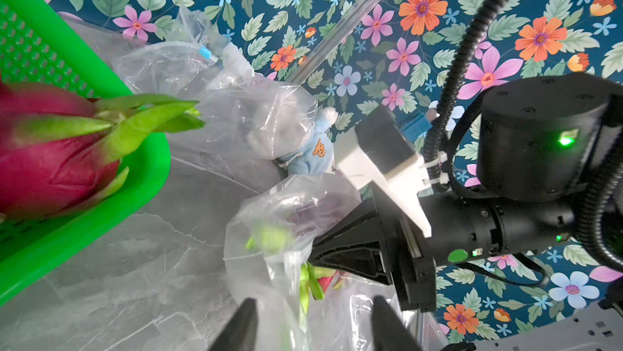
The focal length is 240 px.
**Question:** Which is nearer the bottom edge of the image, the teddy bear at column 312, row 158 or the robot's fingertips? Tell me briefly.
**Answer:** The robot's fingertips are closer to the bottom edge than the teddy bear at column 312, row 158.

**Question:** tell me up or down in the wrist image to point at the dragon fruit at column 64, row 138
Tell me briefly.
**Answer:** Up, toward the dragon fruit at column 64, row 138.

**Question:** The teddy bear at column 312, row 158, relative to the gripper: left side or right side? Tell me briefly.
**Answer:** I'd say left.

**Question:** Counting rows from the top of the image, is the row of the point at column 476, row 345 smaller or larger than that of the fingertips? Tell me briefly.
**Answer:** The row number is larger for the point at column 476, row 345.

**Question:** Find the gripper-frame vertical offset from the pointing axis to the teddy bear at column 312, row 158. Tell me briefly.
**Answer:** The gripper should go 11.7 centimetres down.

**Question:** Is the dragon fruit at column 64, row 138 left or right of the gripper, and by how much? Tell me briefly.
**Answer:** 15.2 centimetres left, approximately.

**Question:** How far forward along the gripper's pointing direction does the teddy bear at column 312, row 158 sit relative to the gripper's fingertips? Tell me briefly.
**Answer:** Approximately 41.1 centimetres.

